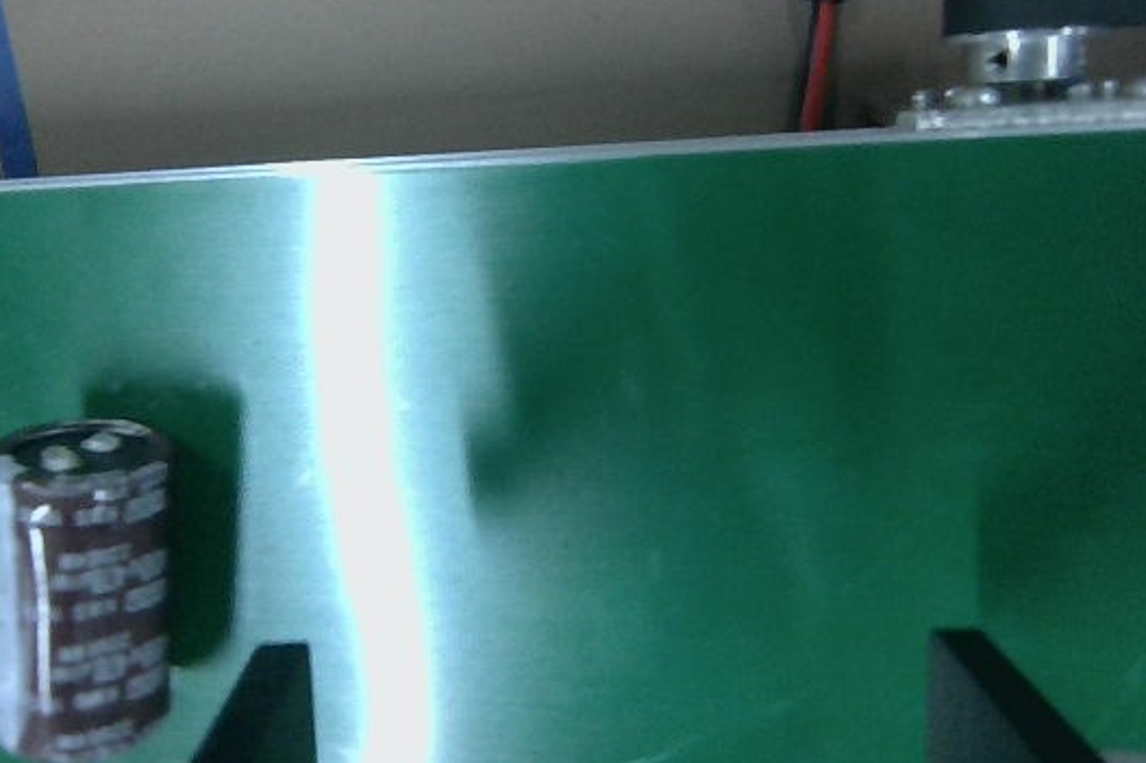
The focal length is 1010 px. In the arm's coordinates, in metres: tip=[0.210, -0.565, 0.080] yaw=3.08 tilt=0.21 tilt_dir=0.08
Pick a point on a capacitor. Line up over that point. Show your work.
Capacitor: pixel (77, 501)
Spot straight below the gripper: (626, 611)
Gap right in the image ~ -0.089 m
Gap up in the image ~ 0.024 m
Image right, in the arm's axes = (cos(yaw), sin(yaw)) = (cos(3.08), sin(3.08)) = (-0.998, 0.062)
Image up, in the arm's axes = (-sin(yaw), cos(yaw)) = (-0.062, -0.998)
Move = gap right * image right + gap up * image up = -0.089 * (-0.998, 0.062) + 0.024 * (-0.062, -0.998) = (0.087, -0.029) m
New position = tip + move = (0.210, -0.565) + (0.087, -0.029) = (0.297, -0.594) m
Length of the move = sqrt(0.087**2 + (-0.029)**2) = 0.092 m
Lined up already (within 0.02 m)? 0.092 >= 0.02, so no
